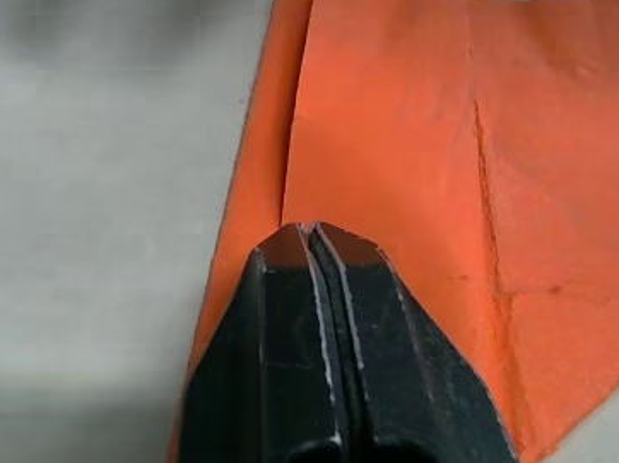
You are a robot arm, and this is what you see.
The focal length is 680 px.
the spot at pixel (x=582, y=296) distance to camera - 0.100 m
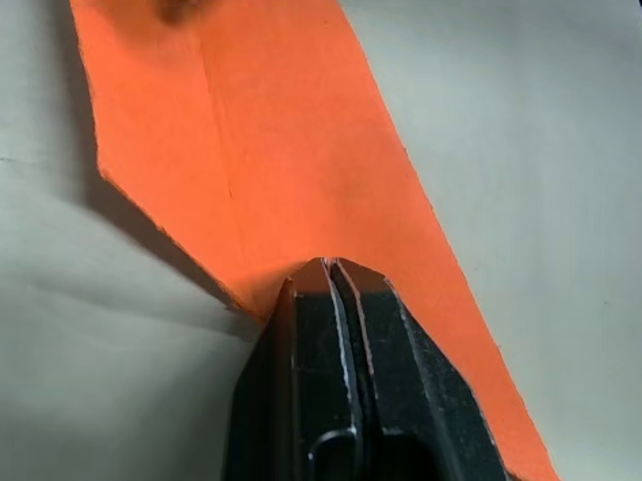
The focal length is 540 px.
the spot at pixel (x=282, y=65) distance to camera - 0.117 m
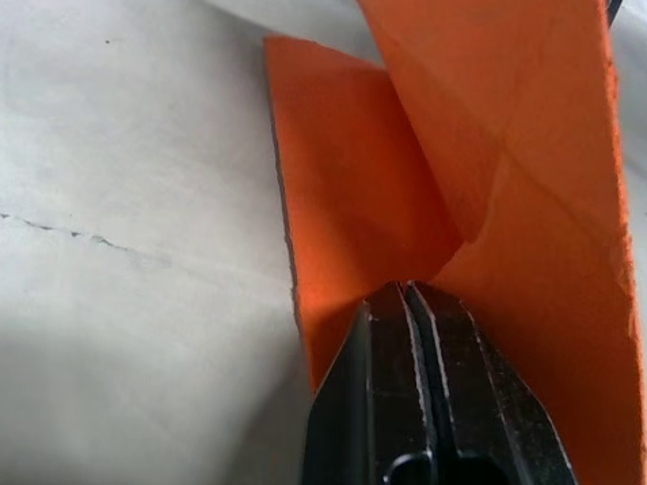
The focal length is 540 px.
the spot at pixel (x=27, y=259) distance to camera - 0.084 m
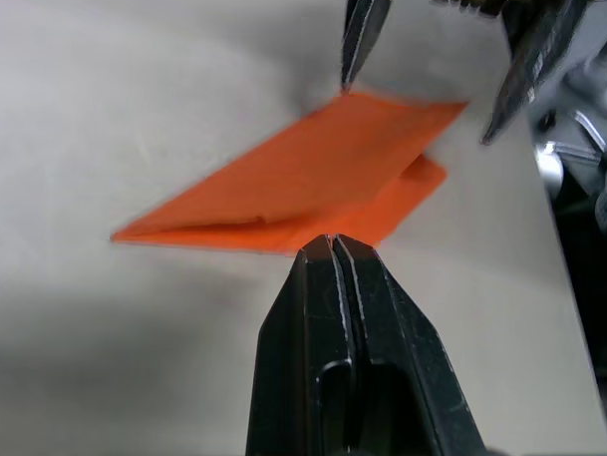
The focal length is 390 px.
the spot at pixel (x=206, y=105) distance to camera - 0.161 m
